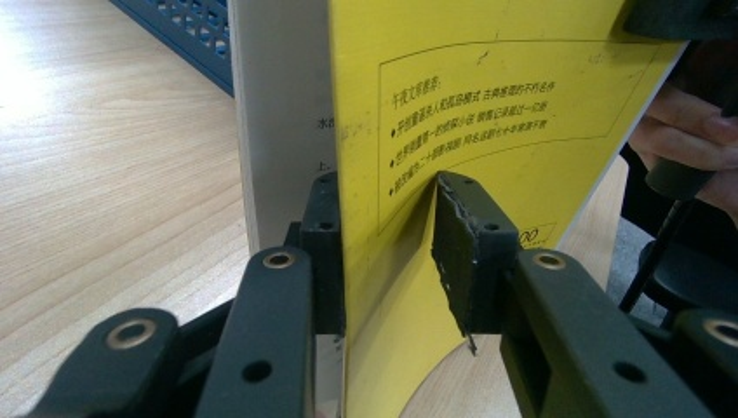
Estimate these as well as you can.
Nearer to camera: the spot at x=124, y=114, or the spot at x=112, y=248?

spot at x=112, y=248

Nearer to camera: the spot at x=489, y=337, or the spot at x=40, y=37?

spot at x=489, y=337

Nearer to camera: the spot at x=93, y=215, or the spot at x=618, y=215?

spot at x=93, y=215

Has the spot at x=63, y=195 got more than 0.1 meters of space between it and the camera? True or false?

True.

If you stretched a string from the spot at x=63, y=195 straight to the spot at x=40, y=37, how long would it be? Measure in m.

0.159

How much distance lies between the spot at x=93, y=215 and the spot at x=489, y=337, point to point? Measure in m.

0.221

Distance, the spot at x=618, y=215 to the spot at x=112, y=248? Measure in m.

0.398

